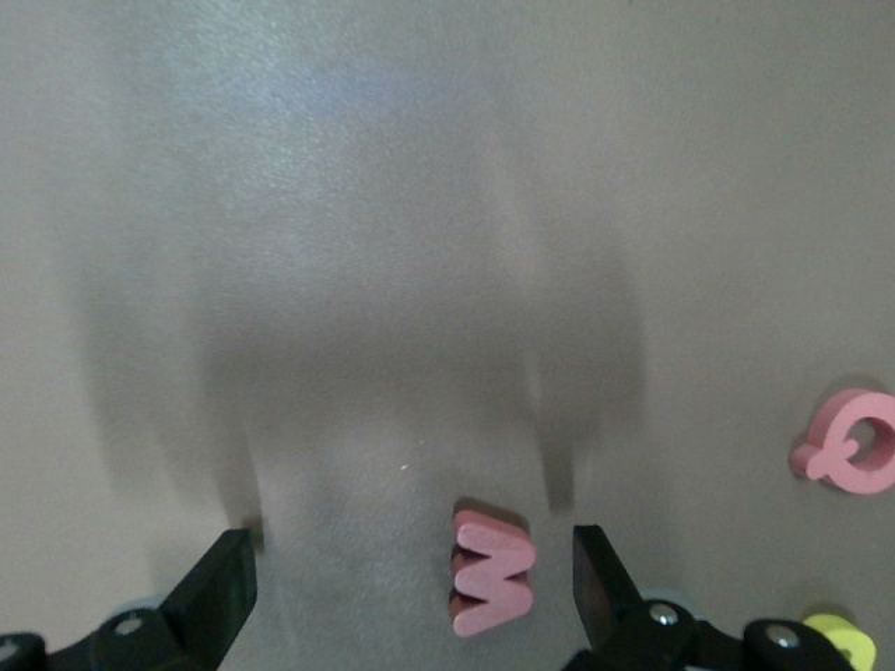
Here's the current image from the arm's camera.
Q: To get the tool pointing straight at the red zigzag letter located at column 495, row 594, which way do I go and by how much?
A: 2.4 centimeters to the right and 1.5 centimeters down, then it's aligned.
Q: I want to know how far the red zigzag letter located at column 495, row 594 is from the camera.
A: Its depth is about 15.8 centimeters.
